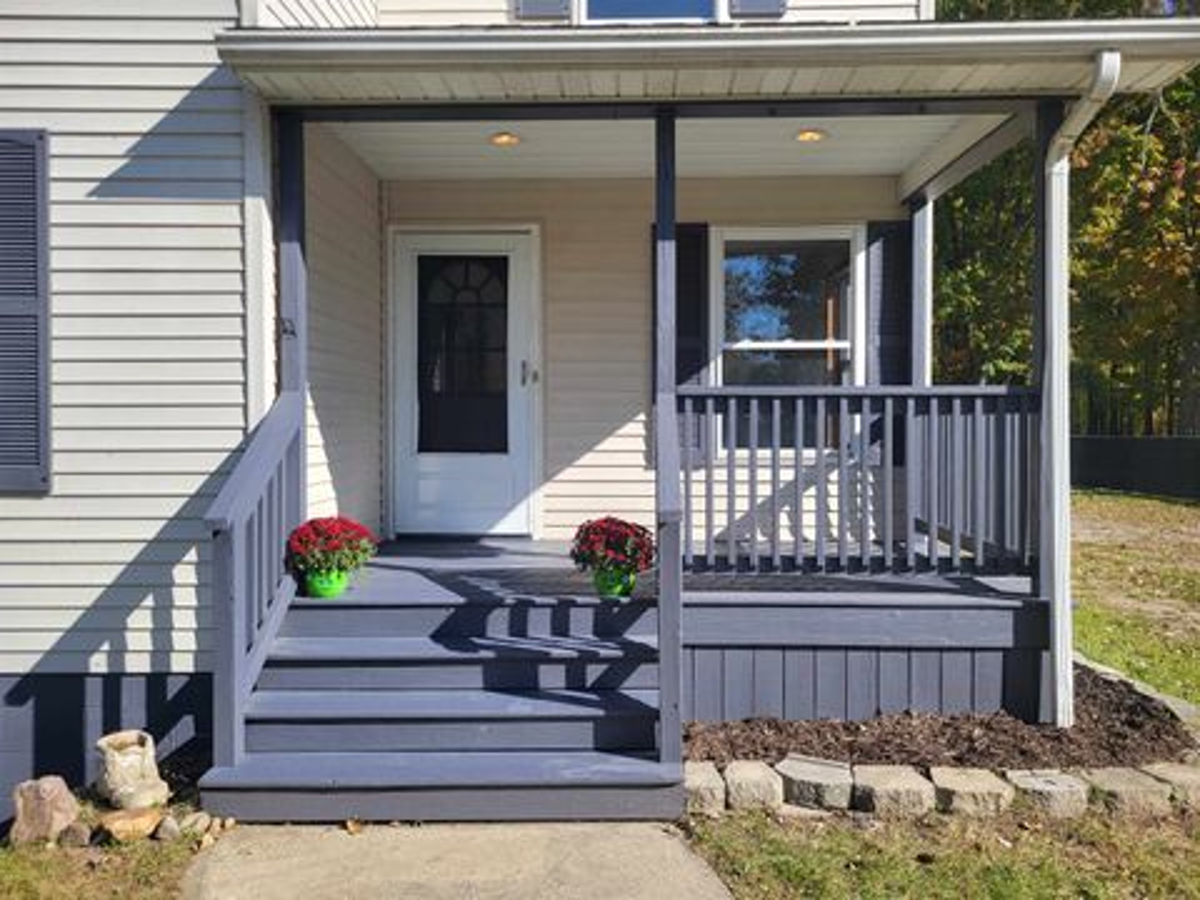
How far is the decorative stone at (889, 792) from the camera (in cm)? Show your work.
Opposite edges: (853, 790), (935, 790)
True span ~ 30.3 cm
Apparent span = 935 - 853 = 82 px
Focal length ~ 1010 px
Distance from the camera = focal length * true span / apparent span = 1010 * 30.3 / 82 = 373.2 cm
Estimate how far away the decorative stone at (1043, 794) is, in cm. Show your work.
Opposite edges: (1012, 784), (1088, 785)
True span ~ 28.5 cm
Apparent span = sqrt((1088 - 1012)**2 + (785 - 784)**2) = 76 px
Distance from the camera = focal length * true span / apparent span = 1010 * 28.5 / 76 = 378.8 cm
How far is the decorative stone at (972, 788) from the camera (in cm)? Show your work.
Opposite edges: (935, 789), (1015, 792)
True span ~ 29.6 cm
Apparent span = sqrt((1015 - 935)**2 + (792 - 789)**2) = 80 px
Distance from the camera = focal length * true span / apparent span = 1010 * 29.6 / 80 = 373.7 cm
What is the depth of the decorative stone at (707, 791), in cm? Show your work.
Opposite edges: (705, 761), (705, 814)
True span ~ 19.9 cm
Apparent span = 814 - 761 = 53 px
Distance from the camera = focal length * true span / apparent span = 1010 * 19.9 / 53 = 379.2 cm
